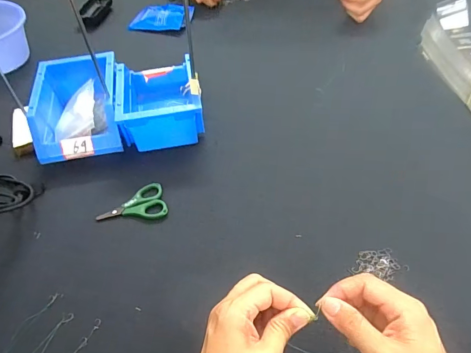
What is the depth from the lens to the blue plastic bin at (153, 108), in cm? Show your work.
Edges: (186, 54), (186, 145)
Real size parallel to the image plane ≈ 15.0 cm
Size in the image = 145 - 54 = 91 px
Focal length ≈ 340 px
Distance = focal length × real size / size in the image = 340 × 15.0 / 91 = 56.0 cm
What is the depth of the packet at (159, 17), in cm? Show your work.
Edges: (128, 24), (184, 24)
Real size parallel to the image plane ≈ 12.6 cm
Size in the image = 184 - 128 = 56 px
Distance = focal length × real size / size in the image = 340 × 12.6 / 56 = 76.5 cm
